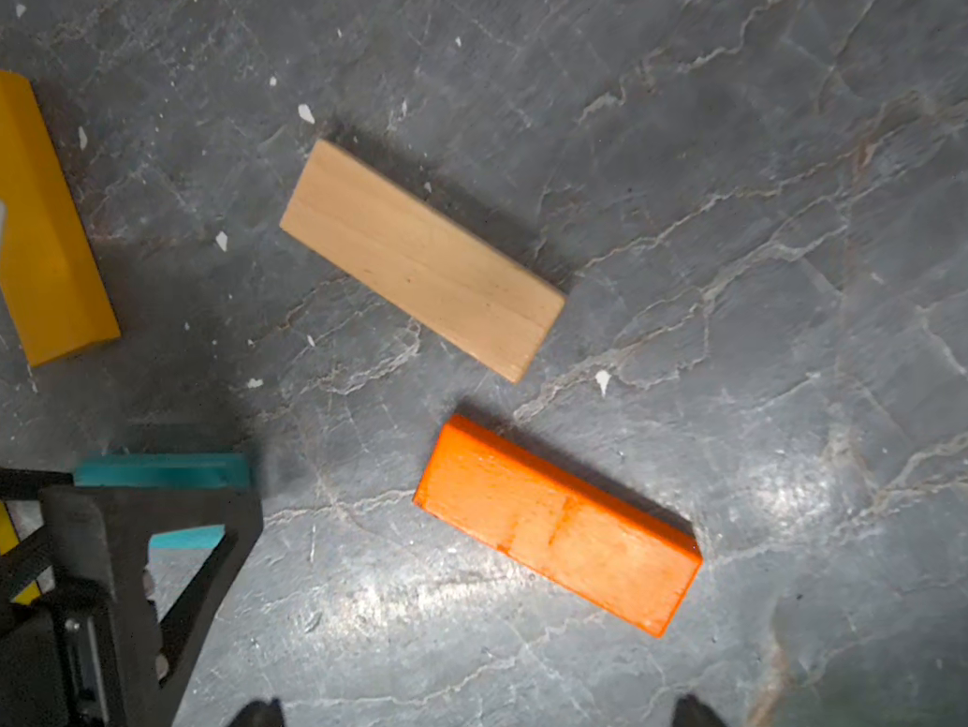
Operator: Edge to edge, how wide is the orange bar located at (614, 555)?
1: 19 mm 2: 11 mm 3: 32 mm 4: 7 mm
Robot: 3
Operator: Tell me how long the orange bar located at (614, 555) is, end to end.
1: 157 mm 2: 89 mm 3: 274 mm
Robot: 2
